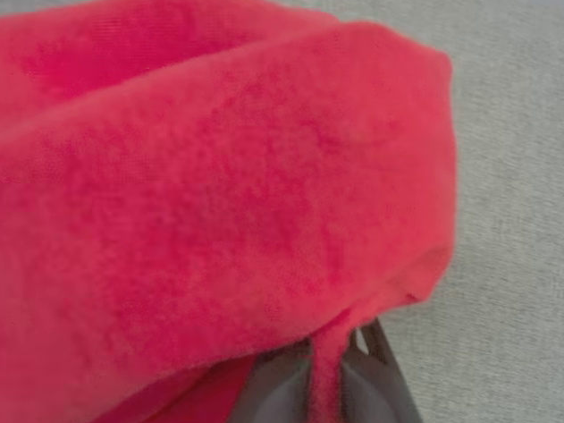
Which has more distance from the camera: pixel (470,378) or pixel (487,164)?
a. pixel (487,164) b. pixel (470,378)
a. pixel (487,164)
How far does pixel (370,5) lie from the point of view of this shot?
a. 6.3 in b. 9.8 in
b. 9.8 in
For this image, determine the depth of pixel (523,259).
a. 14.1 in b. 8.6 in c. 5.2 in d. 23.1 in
b. 8.6 in
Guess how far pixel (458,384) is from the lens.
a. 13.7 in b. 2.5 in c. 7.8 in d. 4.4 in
c. 7.8 in
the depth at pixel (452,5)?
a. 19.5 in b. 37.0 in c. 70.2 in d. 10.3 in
d. 10.3 in
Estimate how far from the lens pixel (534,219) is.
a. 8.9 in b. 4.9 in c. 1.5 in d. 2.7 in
a. 8.9 in
